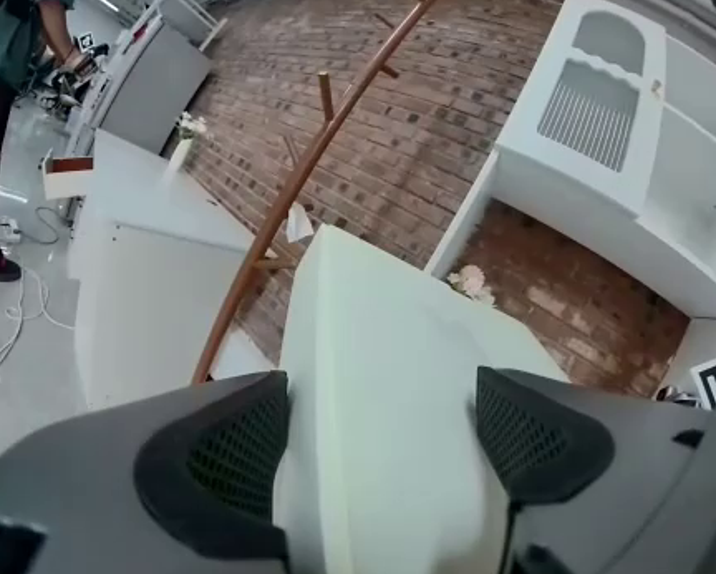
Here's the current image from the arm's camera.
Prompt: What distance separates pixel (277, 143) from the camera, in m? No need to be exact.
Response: 1.04 m

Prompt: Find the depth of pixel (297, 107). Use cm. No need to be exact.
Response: 101 cm

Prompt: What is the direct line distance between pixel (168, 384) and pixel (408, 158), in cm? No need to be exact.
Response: 119 cm

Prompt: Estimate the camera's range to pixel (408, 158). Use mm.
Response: 778 mm

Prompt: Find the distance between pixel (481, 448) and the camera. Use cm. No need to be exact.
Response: 9 cm

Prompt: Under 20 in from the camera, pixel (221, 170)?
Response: no

